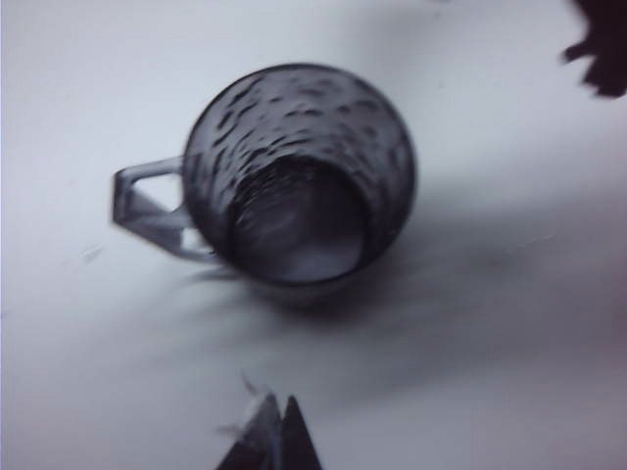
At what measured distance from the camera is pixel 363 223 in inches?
9.23

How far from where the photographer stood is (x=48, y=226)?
232 millimetres

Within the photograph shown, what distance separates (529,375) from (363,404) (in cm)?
8.6

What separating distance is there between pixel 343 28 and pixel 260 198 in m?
0.12

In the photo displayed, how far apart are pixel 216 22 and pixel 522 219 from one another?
212 mm

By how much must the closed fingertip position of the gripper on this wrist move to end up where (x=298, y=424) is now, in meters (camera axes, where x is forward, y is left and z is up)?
(-0.009, -0.005, 0.001)

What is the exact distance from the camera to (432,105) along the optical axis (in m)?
0.26

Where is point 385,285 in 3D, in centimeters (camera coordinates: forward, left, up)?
(23.4, -3.4, -2.6)

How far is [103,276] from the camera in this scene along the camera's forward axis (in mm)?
227

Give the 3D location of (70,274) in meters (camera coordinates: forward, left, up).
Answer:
(0.226, 0.127, -0.020)

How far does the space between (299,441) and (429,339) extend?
0.525ft

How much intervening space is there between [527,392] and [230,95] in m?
0.20

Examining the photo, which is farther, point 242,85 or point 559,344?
point 559,344

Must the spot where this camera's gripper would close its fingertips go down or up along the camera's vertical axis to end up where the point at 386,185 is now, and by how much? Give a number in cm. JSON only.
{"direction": "up", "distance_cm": 5.8}

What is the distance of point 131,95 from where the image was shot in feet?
0.83

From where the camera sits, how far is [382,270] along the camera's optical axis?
236 millimetres

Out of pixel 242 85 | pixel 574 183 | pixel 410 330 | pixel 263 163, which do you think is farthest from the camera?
pixel 574 183

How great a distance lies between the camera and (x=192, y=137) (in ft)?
0.47

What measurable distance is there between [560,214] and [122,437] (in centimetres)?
25.3

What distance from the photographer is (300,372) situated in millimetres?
221

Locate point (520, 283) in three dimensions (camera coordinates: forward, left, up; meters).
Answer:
(0.239, -0.106, -0.025)

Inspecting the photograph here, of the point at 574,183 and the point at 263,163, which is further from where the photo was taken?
the point at 574,183

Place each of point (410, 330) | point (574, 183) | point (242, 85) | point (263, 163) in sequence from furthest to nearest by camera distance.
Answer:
1. point (574, 183)
2. point (410, 330)
3. point (263, 163)
4. point (242, 85)

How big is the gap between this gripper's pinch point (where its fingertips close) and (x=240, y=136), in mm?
115

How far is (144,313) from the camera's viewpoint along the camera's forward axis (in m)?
0.22

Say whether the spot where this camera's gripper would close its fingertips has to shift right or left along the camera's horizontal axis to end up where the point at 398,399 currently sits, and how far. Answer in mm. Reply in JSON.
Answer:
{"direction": "right", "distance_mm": 47}

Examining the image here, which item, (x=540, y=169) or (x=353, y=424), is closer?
(x=353, y=424)
